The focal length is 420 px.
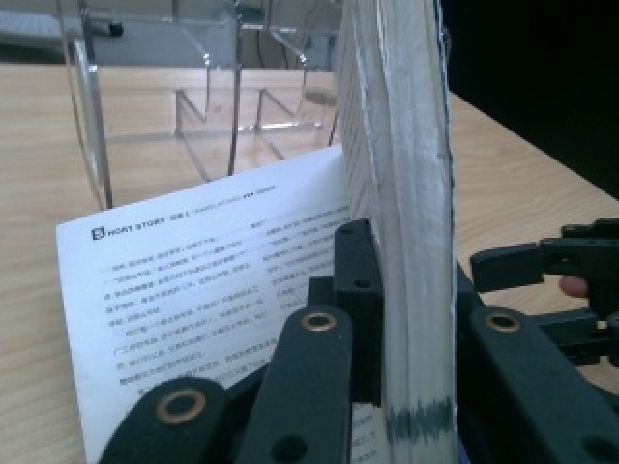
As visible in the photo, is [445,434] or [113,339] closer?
[445,434]

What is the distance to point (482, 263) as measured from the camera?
0.777ft

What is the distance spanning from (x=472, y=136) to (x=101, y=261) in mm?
487

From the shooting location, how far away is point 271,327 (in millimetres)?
177

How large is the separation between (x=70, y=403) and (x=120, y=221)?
0.09m

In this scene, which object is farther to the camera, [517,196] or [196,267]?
[517,196]

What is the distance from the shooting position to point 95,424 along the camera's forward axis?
0.18 meters

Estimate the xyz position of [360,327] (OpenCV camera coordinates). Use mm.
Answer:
(10, 18, 78)

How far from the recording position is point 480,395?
0.218 ft

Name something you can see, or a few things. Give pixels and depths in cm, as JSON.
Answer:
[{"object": "printed page", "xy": [211, 290], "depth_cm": 19.1}]

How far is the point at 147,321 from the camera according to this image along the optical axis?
192 millimetres

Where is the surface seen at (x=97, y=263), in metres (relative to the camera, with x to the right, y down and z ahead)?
(-0.098, 0.015, 0.202)

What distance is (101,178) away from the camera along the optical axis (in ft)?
0.79

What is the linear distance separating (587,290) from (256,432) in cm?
24.6

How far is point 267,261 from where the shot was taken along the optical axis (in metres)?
0.19

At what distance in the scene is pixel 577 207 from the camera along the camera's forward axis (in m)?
0.46

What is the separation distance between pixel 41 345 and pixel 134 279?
67mm

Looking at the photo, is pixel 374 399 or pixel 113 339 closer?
pixel 374 399
